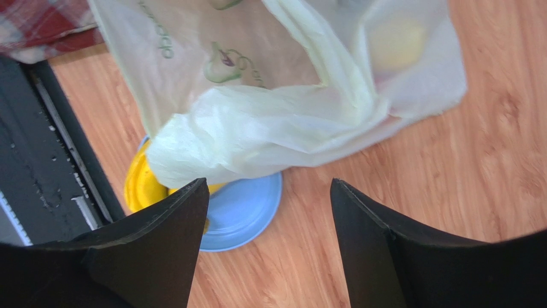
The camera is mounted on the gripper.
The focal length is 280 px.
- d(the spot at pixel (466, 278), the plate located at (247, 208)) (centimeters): 35
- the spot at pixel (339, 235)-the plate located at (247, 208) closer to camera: spot at pixel (339, 235)
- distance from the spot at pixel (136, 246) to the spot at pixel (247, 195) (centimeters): 32
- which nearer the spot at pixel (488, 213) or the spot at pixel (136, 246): spot at pixel (136, 246)
